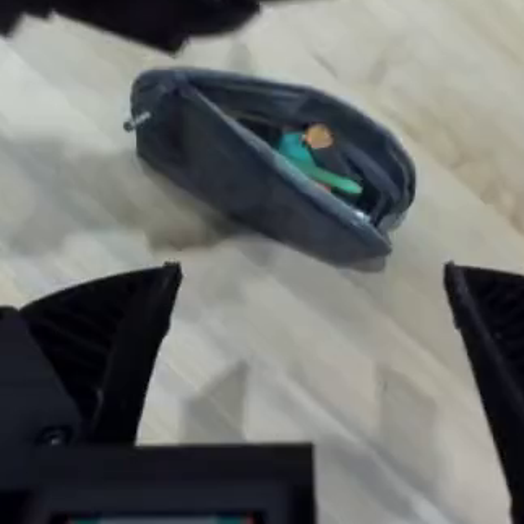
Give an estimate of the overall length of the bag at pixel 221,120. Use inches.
9.2 inches.
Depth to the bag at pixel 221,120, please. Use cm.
42.2 centimetres.
